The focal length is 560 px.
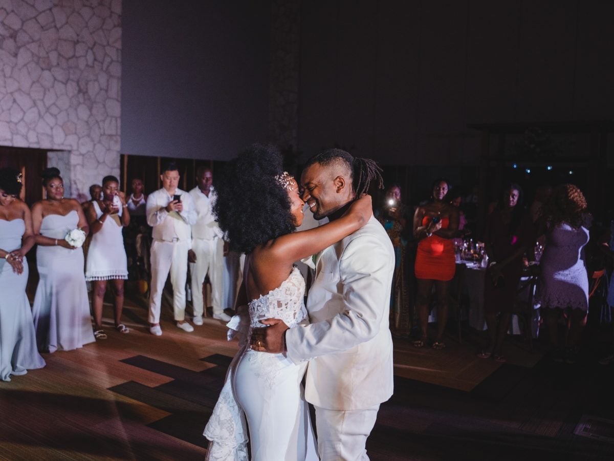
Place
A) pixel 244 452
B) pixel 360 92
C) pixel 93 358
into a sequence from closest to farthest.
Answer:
1. pixel 244 452
2. pixel 93 358
3. pixel 360 92

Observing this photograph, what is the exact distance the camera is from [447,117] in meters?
10.1

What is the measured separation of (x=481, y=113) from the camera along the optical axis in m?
9.78

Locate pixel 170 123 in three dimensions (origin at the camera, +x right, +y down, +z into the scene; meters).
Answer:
(-2.36, -1.85, 9.76)

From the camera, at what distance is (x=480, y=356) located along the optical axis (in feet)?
17.1

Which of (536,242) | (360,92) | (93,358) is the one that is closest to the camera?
(93,358)

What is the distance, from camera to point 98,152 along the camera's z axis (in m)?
8.52

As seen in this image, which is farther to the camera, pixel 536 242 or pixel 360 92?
pixel 360 92

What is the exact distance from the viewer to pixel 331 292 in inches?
79.7

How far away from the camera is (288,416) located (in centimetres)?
198

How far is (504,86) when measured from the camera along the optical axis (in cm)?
958

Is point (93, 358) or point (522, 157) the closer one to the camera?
point (93, 358)

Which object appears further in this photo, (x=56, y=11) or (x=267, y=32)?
(x=267, y=32)

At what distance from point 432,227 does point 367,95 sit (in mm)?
6248

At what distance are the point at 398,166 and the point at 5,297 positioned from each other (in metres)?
7.74

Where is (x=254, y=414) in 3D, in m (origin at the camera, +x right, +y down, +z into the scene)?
(-0.18, 0.63, 1.95)

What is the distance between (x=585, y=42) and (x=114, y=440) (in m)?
8.85

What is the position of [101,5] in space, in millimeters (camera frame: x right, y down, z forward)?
(-3042, -3323, 8359)

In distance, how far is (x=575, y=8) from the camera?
29.1 feet

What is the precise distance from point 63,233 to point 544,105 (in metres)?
7.70

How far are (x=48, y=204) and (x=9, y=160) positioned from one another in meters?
3.96

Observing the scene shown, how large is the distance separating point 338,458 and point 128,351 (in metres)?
3.59

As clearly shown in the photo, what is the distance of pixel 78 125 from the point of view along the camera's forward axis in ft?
27.0
